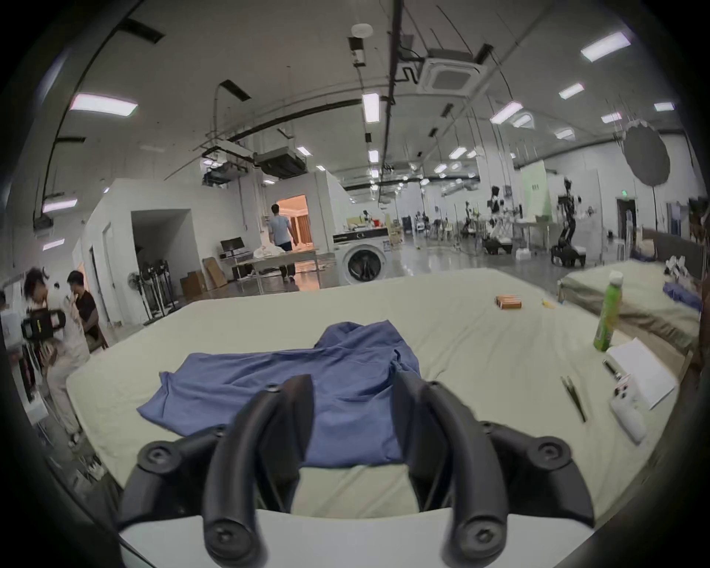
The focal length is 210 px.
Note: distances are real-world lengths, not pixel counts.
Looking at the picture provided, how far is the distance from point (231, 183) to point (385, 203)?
19.382 ft

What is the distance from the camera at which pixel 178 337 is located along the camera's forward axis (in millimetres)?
686

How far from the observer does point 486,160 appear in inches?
203.55

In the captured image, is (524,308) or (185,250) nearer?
(524,308)

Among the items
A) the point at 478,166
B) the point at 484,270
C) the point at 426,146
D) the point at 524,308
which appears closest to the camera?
the point at 524,308

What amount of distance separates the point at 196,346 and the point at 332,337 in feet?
1.77

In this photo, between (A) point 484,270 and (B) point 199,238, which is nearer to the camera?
(A) point 484,270

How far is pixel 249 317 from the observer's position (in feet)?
2.80

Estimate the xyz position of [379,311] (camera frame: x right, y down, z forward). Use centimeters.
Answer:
(8.5, 9.7, 73.7)

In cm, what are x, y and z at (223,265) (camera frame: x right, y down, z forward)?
(-401.1, -57.7, 561.8)

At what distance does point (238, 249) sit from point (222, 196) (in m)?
1.91

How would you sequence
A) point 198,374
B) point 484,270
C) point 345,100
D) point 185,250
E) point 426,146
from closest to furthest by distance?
1. point 198,374
2. point 484,270
3. point 345,100
4. point 185,250
5. point 426,146

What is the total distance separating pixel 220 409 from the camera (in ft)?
1.07

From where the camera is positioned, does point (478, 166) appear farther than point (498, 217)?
Yes

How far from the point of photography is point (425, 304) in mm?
726

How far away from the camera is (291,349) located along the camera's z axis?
20.58 inches

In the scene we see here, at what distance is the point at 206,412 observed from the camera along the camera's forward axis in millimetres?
313

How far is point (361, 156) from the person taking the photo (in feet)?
26.29

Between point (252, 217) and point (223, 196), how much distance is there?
122.9 centimetres

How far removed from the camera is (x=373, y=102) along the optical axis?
3160 millimetres

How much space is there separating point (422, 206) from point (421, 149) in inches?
104.34

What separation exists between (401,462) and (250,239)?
24.431 feet

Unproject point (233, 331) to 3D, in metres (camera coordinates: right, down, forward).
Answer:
(-0.477, 0.184, 0.722)
